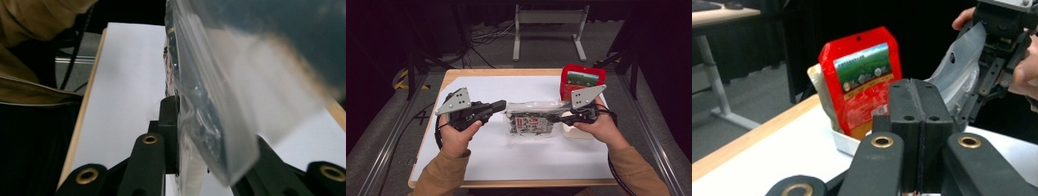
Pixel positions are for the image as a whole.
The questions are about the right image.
the spot at pixel (769, 147)/the spot at pixel (698, 140) closer to camera = The spot at pixel (769, 147)
the spot at pixel (806, 161) depth estimate = 478 millimetres
how much farther the spot at pixel (868, 62) is than the spot at pixel (1012, 46) = 206 millimetres
depth reading for the spot at pixel (693, 31) = 1137 millimetres
estimated depth of the spot at pixel (832, 45) = 414 millimetres
